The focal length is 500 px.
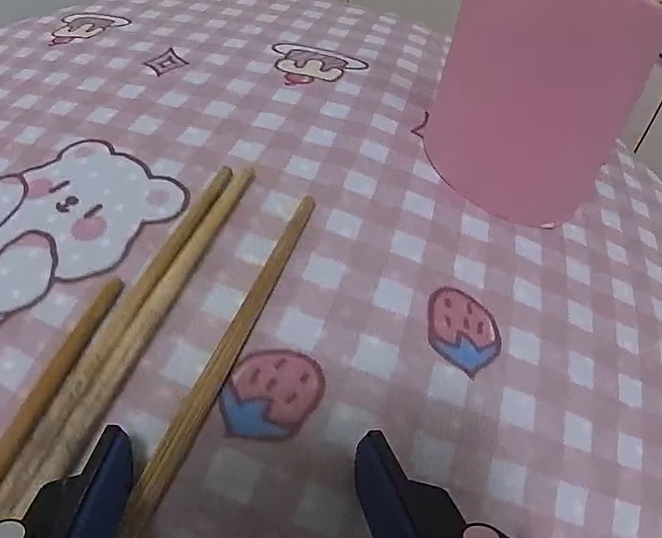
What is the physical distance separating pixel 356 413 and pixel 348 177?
0.098m

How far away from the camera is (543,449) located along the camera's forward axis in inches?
5.33

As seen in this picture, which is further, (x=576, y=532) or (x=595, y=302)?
(x=595, y=302)

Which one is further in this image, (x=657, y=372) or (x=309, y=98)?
(x=309, y=98)

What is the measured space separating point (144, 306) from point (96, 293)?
0.017 metres

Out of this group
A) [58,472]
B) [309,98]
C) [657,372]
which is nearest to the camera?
[58,472]

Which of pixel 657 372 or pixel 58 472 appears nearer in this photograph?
pixel 58 472

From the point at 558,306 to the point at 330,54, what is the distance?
0.606 ft

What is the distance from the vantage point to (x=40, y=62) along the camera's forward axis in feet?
0.766

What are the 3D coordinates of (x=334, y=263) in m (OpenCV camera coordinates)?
(0.001, -0.002, 0.167)

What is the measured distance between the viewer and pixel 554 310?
172mm

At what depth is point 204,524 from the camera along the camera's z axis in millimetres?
106

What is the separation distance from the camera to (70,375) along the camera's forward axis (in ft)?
0.403

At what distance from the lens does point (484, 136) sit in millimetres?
184

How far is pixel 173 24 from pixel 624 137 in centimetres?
36.6

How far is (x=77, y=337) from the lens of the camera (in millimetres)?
129

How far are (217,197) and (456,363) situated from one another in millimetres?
100

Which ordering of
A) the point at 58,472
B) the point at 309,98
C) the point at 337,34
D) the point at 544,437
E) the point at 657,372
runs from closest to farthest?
the point at 58,472 → the point at 544,437 → the point at 657,372 → the point at 309,98 → the point at 337,34

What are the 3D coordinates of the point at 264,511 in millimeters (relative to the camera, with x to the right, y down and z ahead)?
(-15, 59, 111)

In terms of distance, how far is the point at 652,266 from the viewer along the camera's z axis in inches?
8.02

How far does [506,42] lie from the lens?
156 mm

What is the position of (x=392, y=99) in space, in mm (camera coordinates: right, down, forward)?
(33, -86, 245)

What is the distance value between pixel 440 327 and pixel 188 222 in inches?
3.56
